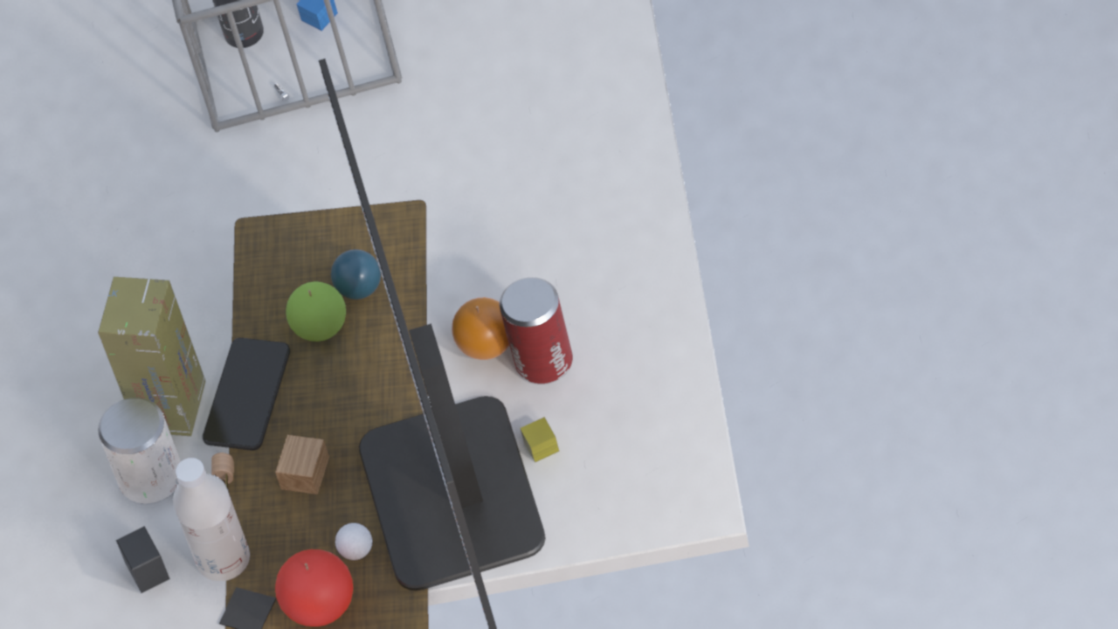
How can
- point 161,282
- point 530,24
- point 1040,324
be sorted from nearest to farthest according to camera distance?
point 161,282, point 530,24, point 1040,324

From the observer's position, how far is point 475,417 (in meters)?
5.256

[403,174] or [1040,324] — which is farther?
[1040,324]

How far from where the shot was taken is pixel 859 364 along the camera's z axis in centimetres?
629.1

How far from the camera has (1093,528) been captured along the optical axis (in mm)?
6095

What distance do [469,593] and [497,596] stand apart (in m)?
1.007

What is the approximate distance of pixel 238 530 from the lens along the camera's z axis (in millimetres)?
5156

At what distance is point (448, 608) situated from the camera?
6165 mm

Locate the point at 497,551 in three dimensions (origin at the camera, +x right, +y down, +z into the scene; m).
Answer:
(-0.067, 0.258, 5.151)

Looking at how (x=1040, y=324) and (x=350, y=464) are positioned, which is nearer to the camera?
(x=350, y=464)

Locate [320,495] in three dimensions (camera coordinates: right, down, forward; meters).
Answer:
(-0.263, 0.200, 5.238)

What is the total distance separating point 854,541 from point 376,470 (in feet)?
3.545

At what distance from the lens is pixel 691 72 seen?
6612 millimetres

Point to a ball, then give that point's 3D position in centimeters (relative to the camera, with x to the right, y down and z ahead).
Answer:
(354, 541), at (-22.3, 24.7, 515.3)

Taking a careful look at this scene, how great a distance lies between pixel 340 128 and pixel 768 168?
63.72 inches

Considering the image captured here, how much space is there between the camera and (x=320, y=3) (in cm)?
560.0

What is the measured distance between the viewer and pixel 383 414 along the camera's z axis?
5.288m

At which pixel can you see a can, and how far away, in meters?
(536, 330), 5.192 meters

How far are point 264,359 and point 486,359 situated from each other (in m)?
0.256
